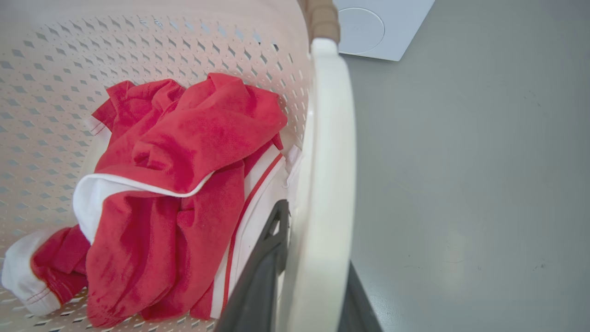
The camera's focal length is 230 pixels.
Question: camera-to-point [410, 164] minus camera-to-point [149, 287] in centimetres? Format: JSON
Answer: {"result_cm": 5.4}

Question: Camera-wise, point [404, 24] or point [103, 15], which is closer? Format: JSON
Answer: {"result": "point [103, 15]"}

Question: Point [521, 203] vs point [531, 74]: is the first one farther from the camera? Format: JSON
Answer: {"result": false}

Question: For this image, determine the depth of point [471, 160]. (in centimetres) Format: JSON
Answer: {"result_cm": 18.8}

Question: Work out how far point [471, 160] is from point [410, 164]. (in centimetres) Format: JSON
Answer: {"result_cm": 4.9}

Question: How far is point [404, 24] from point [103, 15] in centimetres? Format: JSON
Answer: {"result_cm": 21.6}

